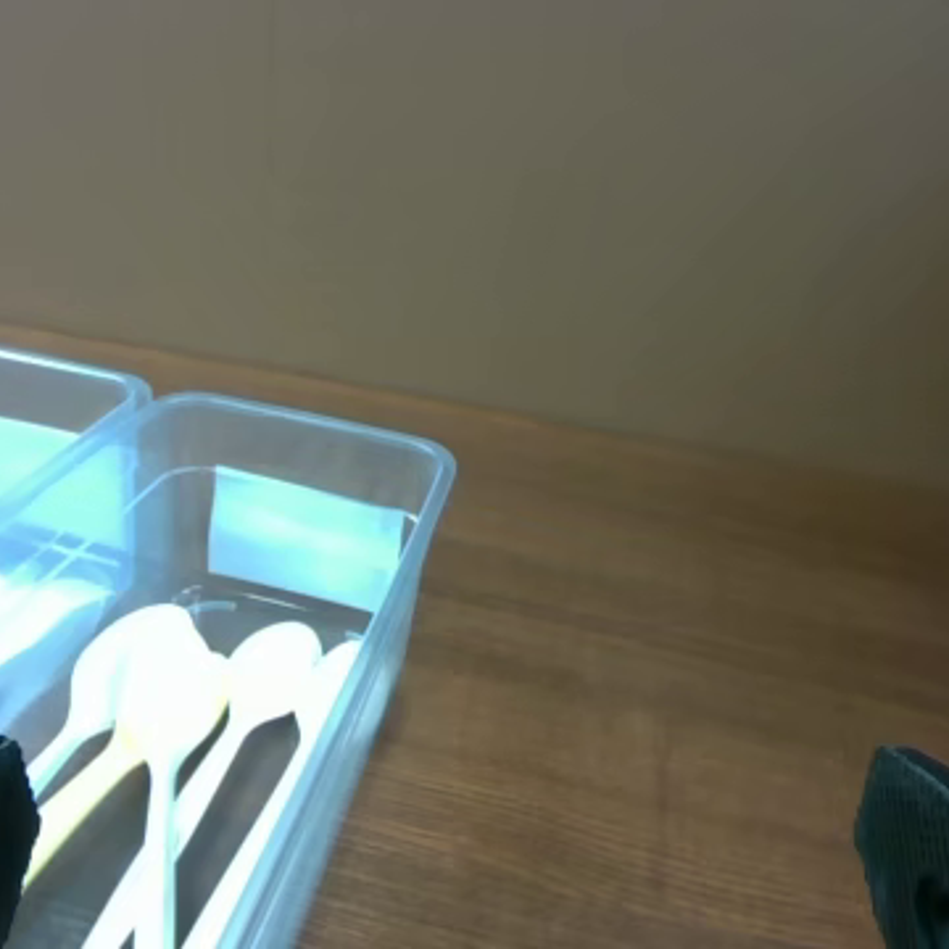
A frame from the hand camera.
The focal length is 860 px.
Is the white spoon at pixel (156, 620) leftward or rightward of the gripper?
=> For the white spoon at pixel (156, 620), it's left.
Tell me the along-axis distance from the gripper's tips to the white spoon at pixel (156, 620). Use cm.
=> Something like 23.4 cm.
